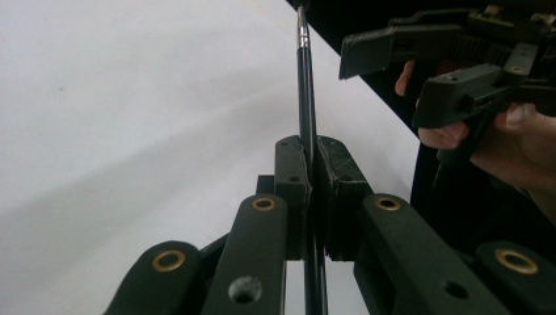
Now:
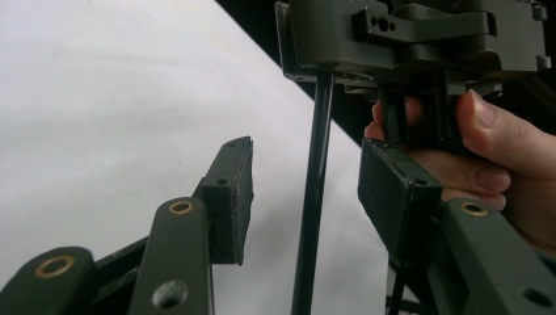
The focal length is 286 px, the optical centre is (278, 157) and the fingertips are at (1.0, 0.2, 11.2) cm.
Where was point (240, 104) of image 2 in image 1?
[275, 67]
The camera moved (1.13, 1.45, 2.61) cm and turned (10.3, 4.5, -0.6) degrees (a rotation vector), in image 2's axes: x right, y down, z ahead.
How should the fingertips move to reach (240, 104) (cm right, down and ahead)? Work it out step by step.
Same point in image 1: (275, 67)
Lens distortion: small
Without the rotation = (275, 67) rotated by (-10.3, -4.5, 0.6) degrees = (254, 121)
Shift in y = 121 - 104 = 17 px
Pixels from centre = 121 - 157 = -36 px
Depth = (focal length * move down - pixels from centre * move ahead) / shift = (286 * 1.45 - (-36) * 2.61) / 17 = (414.7 - (-93.96)) / 17 = 508.66 / 17 = 29.9 cm
Right of the camera = (x - centre x) * depth / focal length = (240 - 278) * 29.9 / 286 = -4.0 cm
Down from the camera = (y - centre y) * depth / focal length = (104 - 157) * 29.9 / 286 = -5.5 cm
From the fingertips = (right, down, depth) - fingertips = (-4.0, -5.5, 29.9) - (1.0, 0.2, 11.2) = (-5.0, -5.7, 18.7) cm
Between the fingers? no
